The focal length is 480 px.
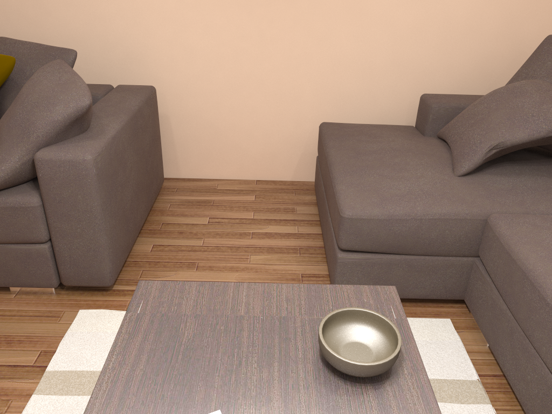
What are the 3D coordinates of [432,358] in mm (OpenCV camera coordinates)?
(677, 656, 2073)

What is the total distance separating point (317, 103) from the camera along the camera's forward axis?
3386mm

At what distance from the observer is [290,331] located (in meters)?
1.39

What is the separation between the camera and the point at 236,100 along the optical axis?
11.1ft

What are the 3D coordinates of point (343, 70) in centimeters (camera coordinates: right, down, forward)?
(46, -94, 328)

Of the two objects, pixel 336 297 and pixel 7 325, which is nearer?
pixel 336 297

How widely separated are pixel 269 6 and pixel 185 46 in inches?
24.3

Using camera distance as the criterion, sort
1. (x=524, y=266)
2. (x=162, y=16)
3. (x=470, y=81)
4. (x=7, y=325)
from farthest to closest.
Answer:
1. (x=470, y=81)
2. (x=162, y=16)
3. (x=7, y=325)
4. (x=524, y=266)

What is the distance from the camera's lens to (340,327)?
1.37 m

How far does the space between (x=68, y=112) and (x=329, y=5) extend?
1841mm

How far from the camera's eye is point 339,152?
268cm

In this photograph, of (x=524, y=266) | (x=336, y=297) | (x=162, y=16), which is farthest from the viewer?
(x=162, y=16)

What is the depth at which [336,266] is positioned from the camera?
7.43 ft

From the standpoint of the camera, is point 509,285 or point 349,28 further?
point 349,28

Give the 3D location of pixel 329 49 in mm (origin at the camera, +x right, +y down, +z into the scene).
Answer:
(361, -1056, 3214)

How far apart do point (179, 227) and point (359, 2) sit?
6.05ft

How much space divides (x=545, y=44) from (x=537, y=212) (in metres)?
1.20

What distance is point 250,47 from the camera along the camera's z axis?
3.21 meters

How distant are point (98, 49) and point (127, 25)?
27 cm

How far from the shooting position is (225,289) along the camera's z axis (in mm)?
1558

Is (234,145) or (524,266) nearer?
(524,266)

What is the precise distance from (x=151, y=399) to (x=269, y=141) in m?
2.55

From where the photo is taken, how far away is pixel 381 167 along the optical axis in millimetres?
2447
